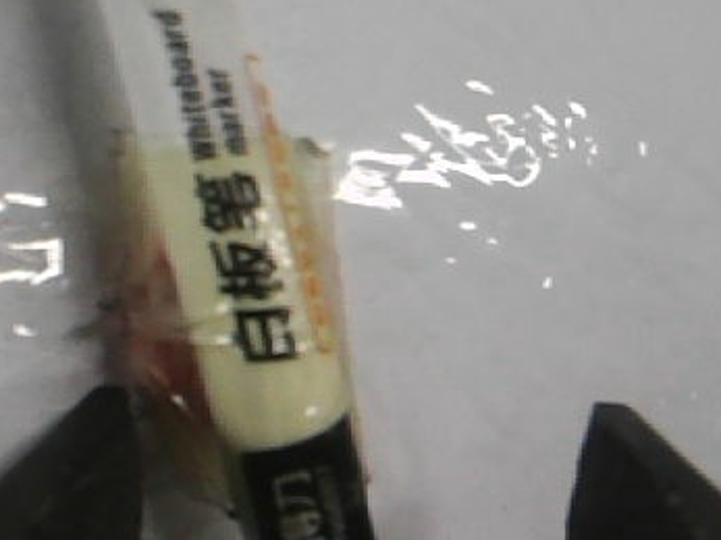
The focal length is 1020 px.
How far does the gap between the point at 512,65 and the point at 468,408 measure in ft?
0.172

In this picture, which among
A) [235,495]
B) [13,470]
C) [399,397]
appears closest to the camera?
[13,470]

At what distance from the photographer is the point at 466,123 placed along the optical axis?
15.1 centimetres

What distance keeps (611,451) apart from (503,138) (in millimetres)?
60

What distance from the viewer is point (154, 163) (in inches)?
4.14

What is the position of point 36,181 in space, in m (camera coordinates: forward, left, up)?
(0.117, 0.037, 0.010)

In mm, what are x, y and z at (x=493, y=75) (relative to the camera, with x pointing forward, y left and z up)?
(153, -20, 29)

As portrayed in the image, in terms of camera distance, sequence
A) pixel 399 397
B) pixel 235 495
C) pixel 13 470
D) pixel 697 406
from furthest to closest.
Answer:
1. pixel 697 406
2. pixel 399 397
3. pixel 235 495
4. pixel 13 470

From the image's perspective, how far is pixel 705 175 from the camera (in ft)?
0.600

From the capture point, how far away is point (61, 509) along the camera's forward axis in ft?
0.318

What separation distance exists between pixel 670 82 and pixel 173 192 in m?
0.104

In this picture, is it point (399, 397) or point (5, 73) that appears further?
point (399, 397)

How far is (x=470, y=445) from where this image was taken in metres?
0.156

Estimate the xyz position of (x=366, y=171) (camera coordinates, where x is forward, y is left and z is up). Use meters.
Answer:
(0.141, -0.001, 0.014)

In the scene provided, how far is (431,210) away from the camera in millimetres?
148

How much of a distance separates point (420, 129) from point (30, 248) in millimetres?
57

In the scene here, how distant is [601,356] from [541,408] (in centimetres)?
1.5

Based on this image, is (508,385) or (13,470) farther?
(508,385)

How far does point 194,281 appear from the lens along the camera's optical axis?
0.108 m

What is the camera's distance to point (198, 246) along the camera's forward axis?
0.351ft

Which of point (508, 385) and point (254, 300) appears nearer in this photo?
point (254, 300)

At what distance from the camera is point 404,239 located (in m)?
0.146

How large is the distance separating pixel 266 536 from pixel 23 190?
1.87 inches
